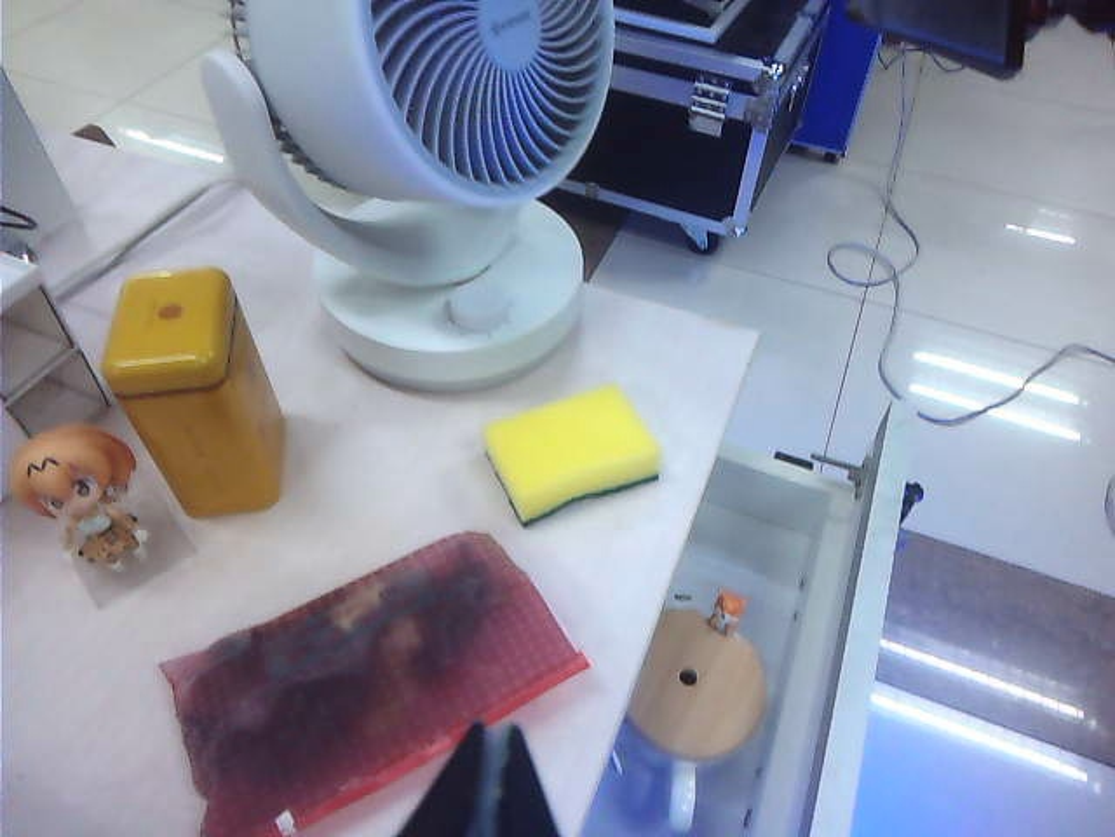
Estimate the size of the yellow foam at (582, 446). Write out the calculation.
Physical size ≈ 10.4 cm
Edges: (499, 476), (644, 425)
Size in the image = √((644 - 499)² + (476 - 425)²) = 154 px
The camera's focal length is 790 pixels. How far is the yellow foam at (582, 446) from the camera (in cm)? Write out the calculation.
Distance = focal length · physical size / size in the image = 790 · 10.4 / 154 = 53.4 cm
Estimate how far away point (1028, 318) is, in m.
1.833
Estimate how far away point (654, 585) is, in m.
0.488
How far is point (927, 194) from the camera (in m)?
2.156
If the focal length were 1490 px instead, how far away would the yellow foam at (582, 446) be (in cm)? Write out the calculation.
Distance = focal length · physical size / size in the image = 1490 · 10.4 / 154 = 100.6 cm
